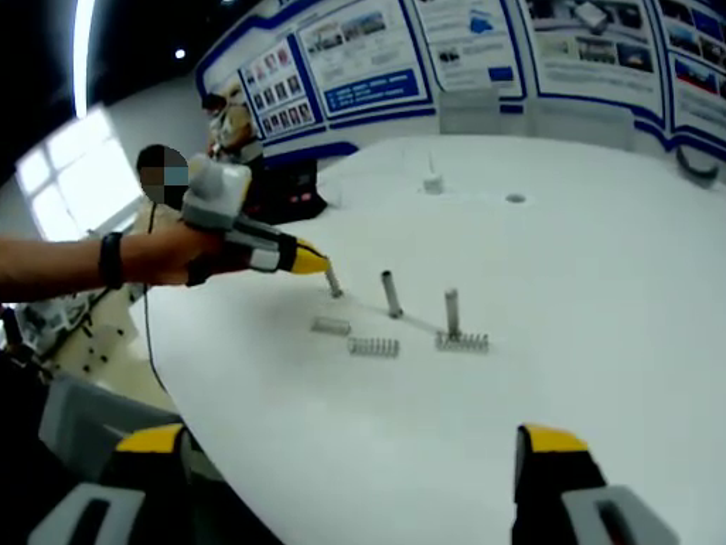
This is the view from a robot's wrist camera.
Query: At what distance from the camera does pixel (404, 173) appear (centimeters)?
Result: Looks like 75.3 cm.
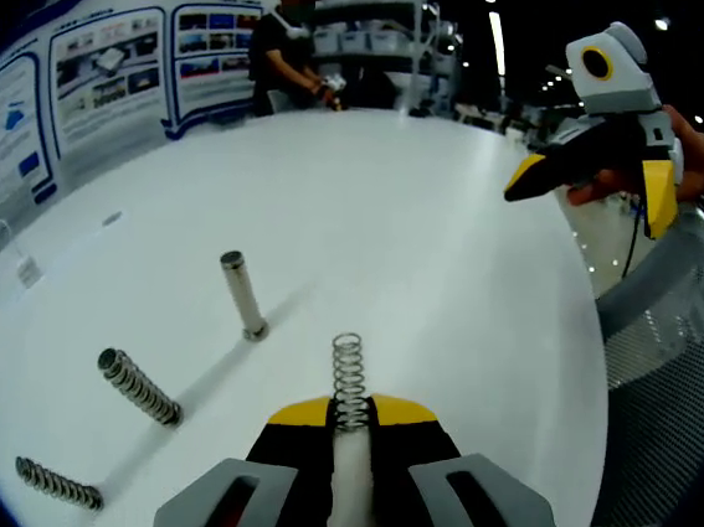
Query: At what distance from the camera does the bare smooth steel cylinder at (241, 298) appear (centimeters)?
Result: Looks like 12.5 cm.
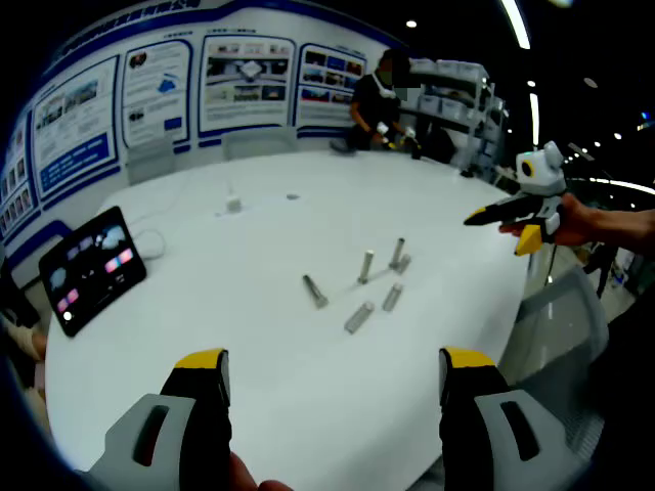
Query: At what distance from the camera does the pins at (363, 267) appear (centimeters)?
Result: Looks like 32.1 cm.
